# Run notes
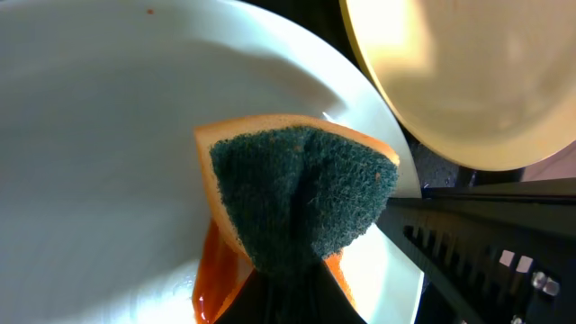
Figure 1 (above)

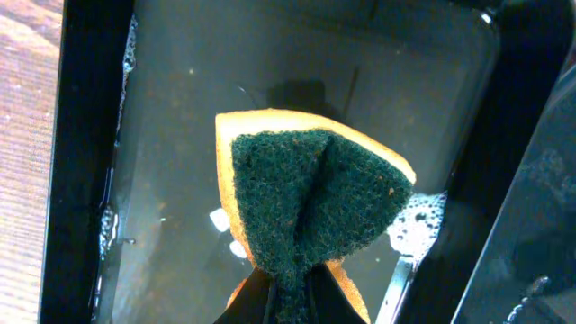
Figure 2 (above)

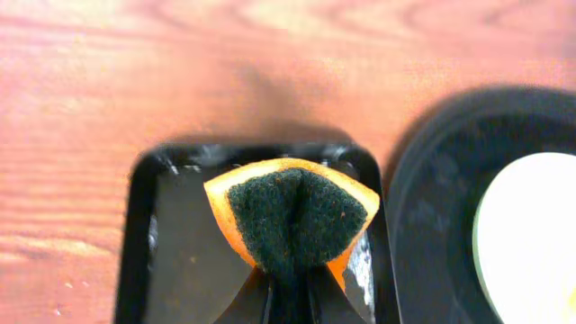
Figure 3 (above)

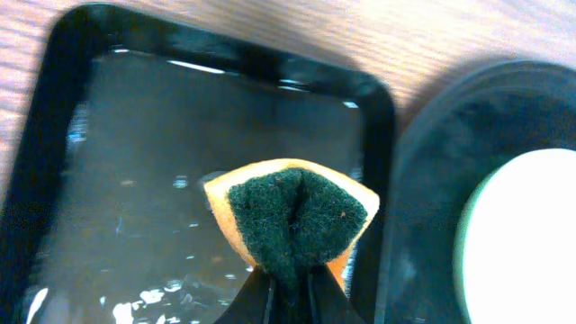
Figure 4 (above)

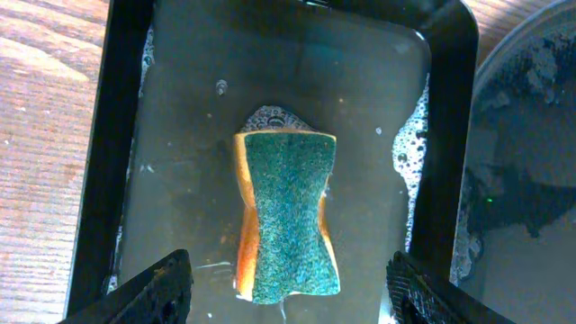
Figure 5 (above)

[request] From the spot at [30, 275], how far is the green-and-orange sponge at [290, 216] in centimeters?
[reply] 14.0 cm
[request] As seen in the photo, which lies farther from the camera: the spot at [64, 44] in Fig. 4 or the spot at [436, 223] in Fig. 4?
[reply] The spot at [436, 223] in Fig. 4
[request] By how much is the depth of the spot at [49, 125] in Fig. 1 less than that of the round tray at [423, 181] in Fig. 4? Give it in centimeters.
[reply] 14.3 cm
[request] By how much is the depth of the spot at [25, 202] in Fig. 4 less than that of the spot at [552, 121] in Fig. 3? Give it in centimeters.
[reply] 15.9 cm
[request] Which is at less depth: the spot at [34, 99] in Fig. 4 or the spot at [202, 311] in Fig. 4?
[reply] The spot at [34, 99] in Fig. 4
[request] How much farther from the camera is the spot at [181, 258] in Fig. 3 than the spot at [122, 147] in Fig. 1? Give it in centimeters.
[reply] 13.7 cm
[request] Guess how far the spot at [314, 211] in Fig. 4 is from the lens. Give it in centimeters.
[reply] 9.4 cm
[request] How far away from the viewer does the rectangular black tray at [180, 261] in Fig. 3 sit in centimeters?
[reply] 22.8 cm
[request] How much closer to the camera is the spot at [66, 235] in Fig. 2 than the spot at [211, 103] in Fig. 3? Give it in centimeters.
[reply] 13.7 cm
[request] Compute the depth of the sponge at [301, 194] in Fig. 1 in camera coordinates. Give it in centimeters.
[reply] 7.4 cm
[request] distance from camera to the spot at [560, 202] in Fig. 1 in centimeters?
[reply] 7.7 cm
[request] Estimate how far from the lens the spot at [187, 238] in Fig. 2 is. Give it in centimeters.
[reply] 16.7 cm
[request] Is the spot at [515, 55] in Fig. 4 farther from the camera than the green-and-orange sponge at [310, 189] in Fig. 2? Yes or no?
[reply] Yes
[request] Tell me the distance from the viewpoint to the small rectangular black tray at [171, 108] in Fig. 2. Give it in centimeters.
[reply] 15.1 cm
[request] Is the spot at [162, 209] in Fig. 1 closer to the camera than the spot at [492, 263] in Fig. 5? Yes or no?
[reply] Yes
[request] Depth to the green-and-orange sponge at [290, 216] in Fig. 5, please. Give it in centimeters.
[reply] 15.1 cm
